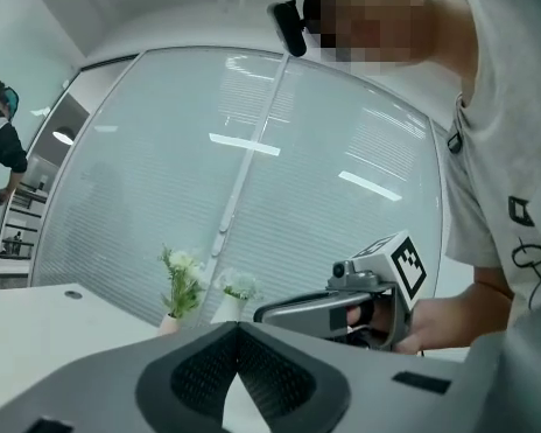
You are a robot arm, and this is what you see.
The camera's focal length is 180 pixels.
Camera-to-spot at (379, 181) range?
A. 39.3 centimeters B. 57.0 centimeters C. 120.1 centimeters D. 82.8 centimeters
D
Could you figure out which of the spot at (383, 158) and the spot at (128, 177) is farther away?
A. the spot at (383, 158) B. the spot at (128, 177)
A
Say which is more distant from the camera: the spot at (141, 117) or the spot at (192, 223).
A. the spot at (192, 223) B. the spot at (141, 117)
B
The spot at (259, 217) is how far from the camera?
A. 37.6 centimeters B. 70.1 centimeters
B
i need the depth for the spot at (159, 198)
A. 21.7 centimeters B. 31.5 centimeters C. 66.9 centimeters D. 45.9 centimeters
C
